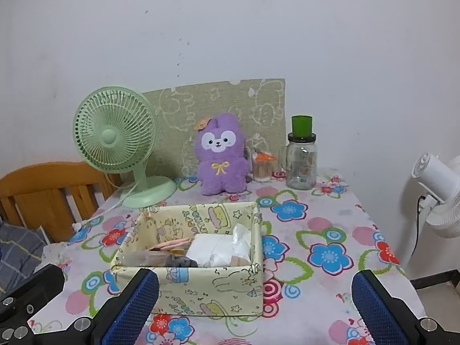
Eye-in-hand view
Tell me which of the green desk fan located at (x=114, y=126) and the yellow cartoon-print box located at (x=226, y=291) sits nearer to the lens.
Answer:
That would be the yellow cartoon-print box.
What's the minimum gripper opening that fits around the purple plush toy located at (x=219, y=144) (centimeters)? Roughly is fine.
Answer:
roughly 12 centimeters
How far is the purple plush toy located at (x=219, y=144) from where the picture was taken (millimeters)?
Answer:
Its depth is about 620 millimeters.
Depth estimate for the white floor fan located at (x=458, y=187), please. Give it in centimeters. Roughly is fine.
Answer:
The depth is 55 centimeters.
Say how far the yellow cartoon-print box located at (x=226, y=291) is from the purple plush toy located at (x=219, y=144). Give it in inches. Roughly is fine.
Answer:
roughly 17 inches
